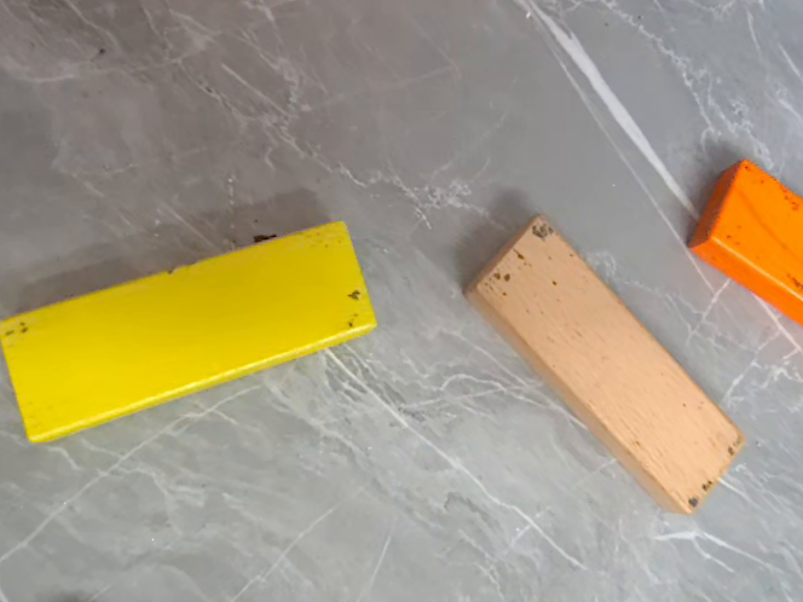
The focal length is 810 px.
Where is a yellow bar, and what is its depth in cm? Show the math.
Position in the image: (163, 335)
Opposite edges: (12, 385), (362, 274)
Apparent span = √((362 − 12)² + (385 − 274)²) = 367 px
Actual span ≈ 8.9 cm
Depth = focal length × actual span / apparent span = 810 × 8.9 / 367 = 19.6 cm
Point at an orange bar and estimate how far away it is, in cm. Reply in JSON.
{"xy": [768, 239], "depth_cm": 25.2}
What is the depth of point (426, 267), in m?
0.239
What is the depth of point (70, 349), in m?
0.200
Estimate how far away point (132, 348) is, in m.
0.203
